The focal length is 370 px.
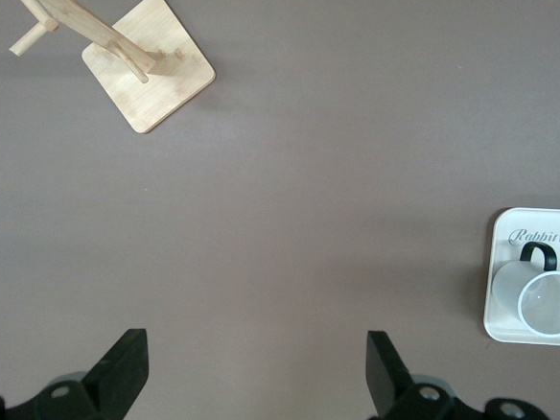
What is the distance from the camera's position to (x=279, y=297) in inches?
24.63

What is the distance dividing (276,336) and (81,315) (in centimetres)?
34.6

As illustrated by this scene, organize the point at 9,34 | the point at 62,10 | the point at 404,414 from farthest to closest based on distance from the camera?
the point at 9,34 → the point at 62,10 → the point at 404,414

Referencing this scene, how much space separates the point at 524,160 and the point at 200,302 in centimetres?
57.1

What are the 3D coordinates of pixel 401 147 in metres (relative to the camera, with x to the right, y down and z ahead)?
(0.192, -0.099, 0.586)

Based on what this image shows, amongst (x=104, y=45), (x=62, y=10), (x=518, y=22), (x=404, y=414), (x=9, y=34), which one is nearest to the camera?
(x=404, y=414)

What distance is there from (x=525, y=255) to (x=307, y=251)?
34.0 centimetres

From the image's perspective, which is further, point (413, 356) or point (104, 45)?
point (413, 356)

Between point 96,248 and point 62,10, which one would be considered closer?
point 62,10

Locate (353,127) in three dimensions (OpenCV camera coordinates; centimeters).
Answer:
(11.6, -13.1, 58.7)

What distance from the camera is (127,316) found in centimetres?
64.7

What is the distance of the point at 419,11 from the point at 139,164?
1.648 ft

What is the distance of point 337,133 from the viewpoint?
23.23 inches

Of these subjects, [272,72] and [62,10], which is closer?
[62,10]

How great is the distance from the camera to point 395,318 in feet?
2.024

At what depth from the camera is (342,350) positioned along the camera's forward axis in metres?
0.629

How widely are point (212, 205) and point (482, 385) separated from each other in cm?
54.6

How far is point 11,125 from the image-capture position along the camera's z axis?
24.47 inches

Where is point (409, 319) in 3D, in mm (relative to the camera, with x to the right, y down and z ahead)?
(216, 183, 616)

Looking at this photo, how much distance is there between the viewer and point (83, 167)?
0.622m

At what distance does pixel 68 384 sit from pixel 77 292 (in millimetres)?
621

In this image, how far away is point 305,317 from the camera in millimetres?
627

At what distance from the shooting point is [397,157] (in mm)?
588
